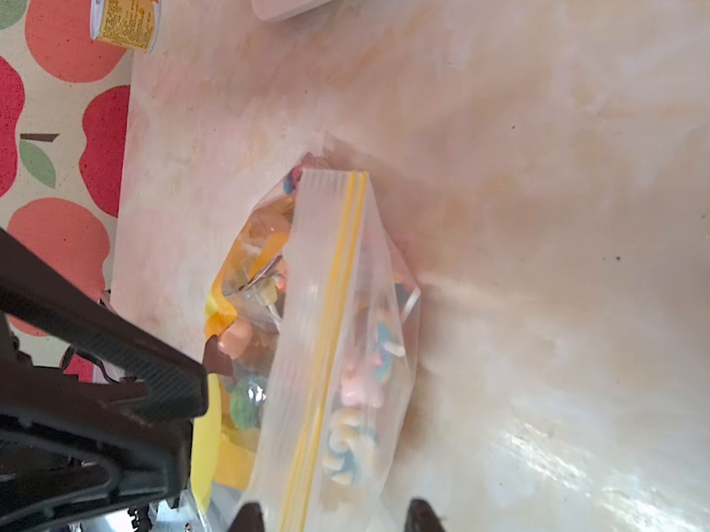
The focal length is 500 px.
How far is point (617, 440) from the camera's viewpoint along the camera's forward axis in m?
0.153

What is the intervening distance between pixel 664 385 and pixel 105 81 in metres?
0.749

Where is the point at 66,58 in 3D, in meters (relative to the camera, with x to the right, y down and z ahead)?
(-0.394, -0.264, 0.652)

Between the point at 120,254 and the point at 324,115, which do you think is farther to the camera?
the point at 120,254

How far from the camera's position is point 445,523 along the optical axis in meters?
0.200

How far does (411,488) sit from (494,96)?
151 mm

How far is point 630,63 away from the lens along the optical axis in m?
0.153

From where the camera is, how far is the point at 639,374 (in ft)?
0.488

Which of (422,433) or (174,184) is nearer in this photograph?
(422,433)

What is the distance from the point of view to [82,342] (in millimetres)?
119

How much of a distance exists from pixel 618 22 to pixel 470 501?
0.523 ft

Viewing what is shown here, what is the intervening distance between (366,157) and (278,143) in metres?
0.093

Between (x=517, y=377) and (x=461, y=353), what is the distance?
2.4 cm

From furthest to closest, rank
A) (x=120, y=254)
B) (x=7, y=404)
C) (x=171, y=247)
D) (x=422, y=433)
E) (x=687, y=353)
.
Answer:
(x=120, y=254) → (x=171, y=247) → (x=422, y=433) → (x=687, y=353) → (x=7, y=404)

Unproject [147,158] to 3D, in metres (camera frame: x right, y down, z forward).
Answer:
(-0.240, -0.116, 0.560)

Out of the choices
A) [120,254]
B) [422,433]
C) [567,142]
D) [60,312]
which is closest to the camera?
[60,312]

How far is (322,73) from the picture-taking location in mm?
283

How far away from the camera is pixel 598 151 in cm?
16.0

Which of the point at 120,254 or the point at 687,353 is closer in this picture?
the point at 687,353

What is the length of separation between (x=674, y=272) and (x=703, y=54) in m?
0.055

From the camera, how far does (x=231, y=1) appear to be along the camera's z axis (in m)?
0.394

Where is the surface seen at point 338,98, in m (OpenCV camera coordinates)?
(-0.010, -0.085, 0.270)

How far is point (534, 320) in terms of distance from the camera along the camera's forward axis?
0.174 meters
